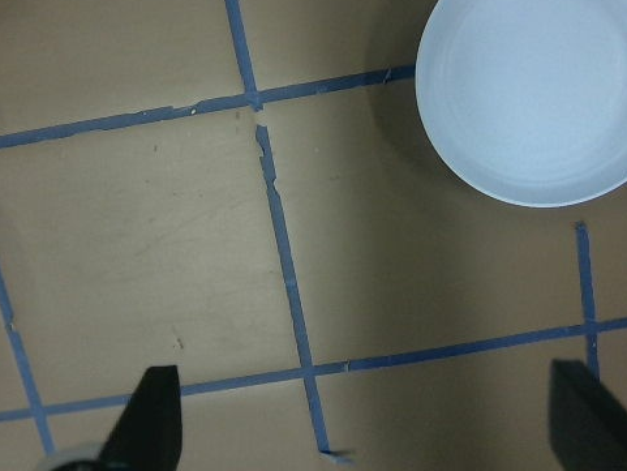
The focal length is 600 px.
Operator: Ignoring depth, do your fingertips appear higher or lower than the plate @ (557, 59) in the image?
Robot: lower
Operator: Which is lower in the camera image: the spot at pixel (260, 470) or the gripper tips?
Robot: the spot at pixel (260, 470)
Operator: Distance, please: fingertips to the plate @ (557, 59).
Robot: approx. 36.3 centimeters
